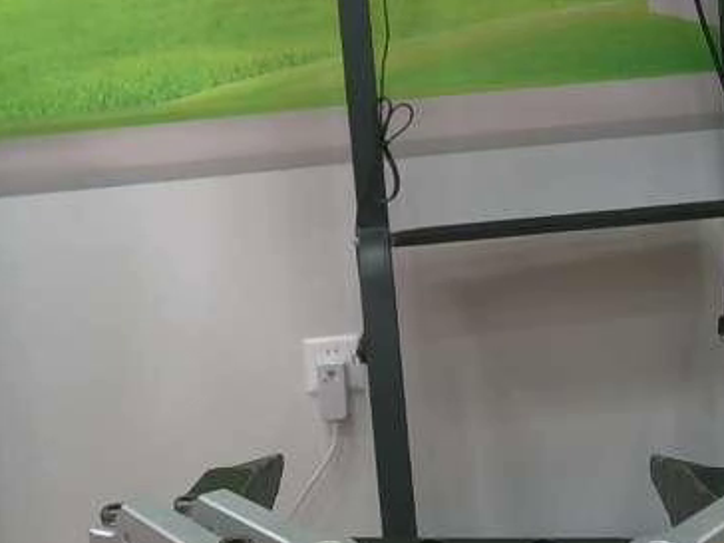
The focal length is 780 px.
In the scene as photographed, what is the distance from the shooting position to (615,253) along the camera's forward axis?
1152 mm

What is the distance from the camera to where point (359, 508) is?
1202 millimetres

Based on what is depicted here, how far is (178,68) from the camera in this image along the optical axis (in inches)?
46.53

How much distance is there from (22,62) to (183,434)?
1.979 feet

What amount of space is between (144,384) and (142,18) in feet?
1.79

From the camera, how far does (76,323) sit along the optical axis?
3.995 ft

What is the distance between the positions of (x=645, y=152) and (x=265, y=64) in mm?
580

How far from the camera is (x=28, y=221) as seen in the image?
3.978 feet

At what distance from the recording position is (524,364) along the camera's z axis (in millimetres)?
1173

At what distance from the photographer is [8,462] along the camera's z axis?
1239 millimetres

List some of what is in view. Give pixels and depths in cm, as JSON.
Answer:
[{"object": "black TV stand", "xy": [559, 225], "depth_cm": 85.6}]

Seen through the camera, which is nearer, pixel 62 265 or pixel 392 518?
pixel 392 518

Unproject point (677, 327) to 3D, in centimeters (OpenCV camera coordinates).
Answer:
(48.2, 8.5, 115.3)

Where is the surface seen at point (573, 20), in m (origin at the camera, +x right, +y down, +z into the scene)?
(0.313, -0.371, 1.135)

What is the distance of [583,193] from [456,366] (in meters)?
0.33

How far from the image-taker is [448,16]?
1.15 meters
